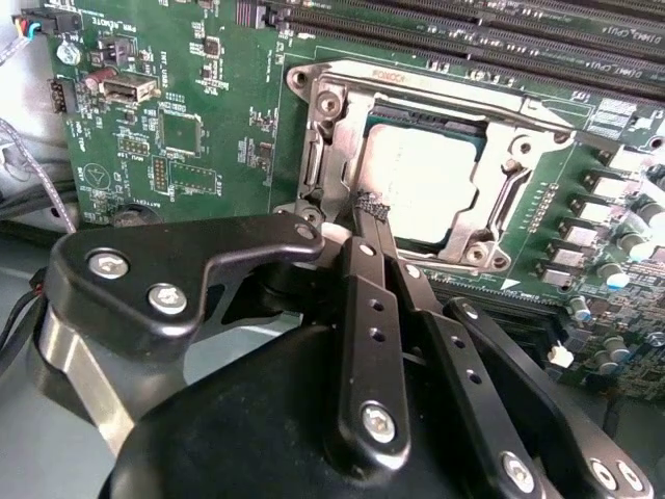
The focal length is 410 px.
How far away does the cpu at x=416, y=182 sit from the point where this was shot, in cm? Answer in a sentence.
The cpu at x=416, y=182 lies at roughly 15.2 centimetres from the camera.

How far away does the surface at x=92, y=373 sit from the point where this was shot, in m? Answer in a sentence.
In this image, the depth of the surface at x=92, y=373 is roughly 0.067 metres.

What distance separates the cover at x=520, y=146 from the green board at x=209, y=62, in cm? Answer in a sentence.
Measured in 3D, the distance from the cover at x=520, y=146 to the green board at x=209, y=62 is 11.4 centimetres.

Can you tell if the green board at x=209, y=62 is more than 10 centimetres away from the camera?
yes

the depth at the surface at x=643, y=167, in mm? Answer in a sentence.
The distance from the camera to the surface at x=643, y=167 is 145 millimetres.

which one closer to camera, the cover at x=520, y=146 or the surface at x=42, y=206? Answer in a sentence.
Out of the cover at x=520, y=146 and the surface at x=42, y=206, closest to the camera is the cover at x=520, y=146.

